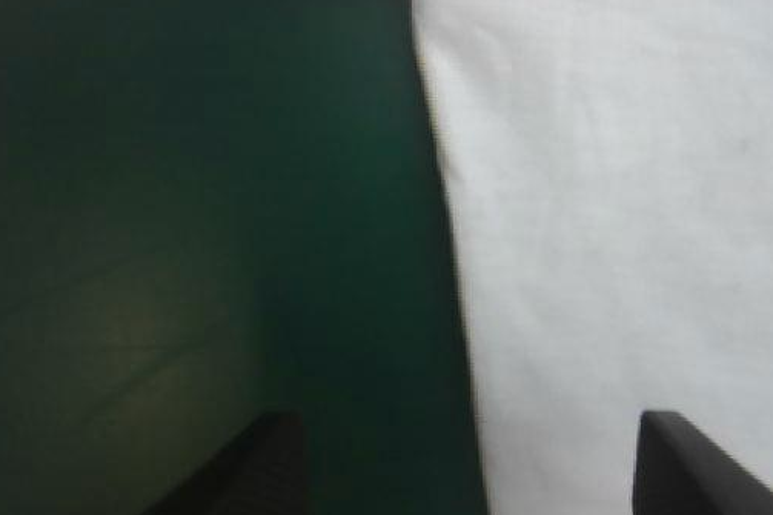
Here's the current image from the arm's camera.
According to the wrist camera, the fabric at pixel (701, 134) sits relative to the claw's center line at 4.3 cm up.
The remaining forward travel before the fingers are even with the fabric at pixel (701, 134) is 4.7 cm.
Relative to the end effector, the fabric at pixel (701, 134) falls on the right.
